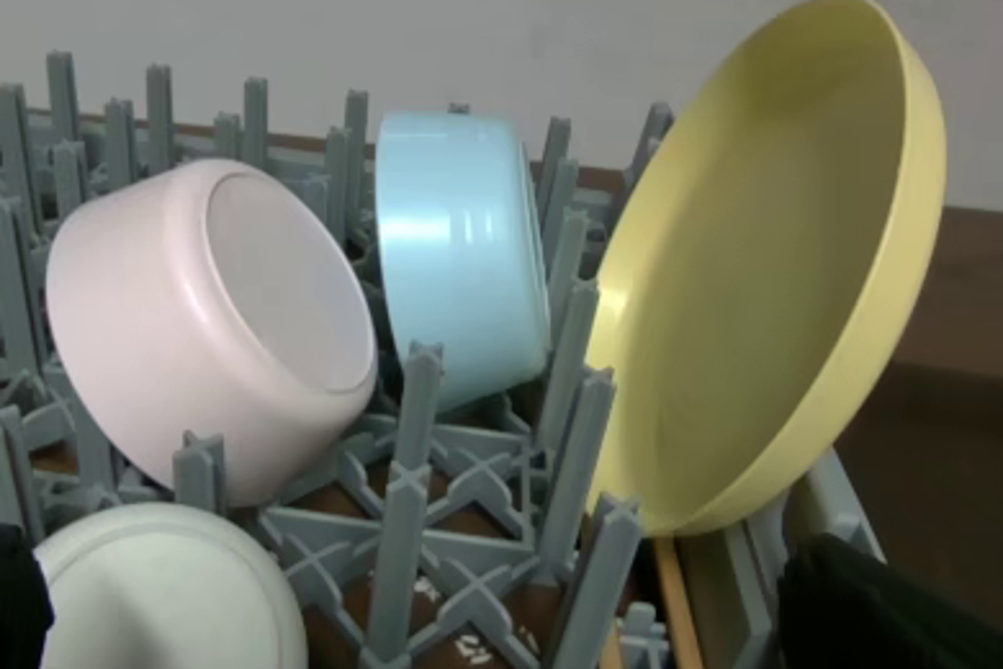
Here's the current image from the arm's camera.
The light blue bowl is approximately 5.5 cm in width.
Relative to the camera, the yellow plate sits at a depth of 28.1 cm.
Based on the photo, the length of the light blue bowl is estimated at 10.2 cm.
